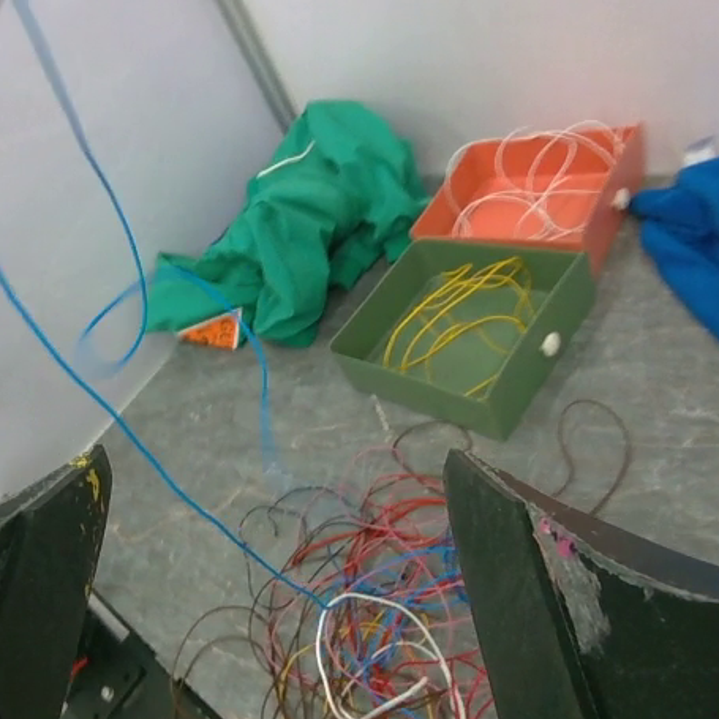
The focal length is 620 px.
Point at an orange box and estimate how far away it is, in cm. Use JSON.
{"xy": [465, 185], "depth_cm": 76.4}
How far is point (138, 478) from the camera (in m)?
0.75
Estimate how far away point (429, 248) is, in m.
0.70
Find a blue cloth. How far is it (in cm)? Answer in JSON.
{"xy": [718, 229], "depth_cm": 54.8}
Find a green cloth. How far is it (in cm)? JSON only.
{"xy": [338, 206], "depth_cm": 73.6}
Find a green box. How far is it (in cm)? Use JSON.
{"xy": [563, 291], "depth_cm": 54.9}
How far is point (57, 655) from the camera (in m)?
0.11
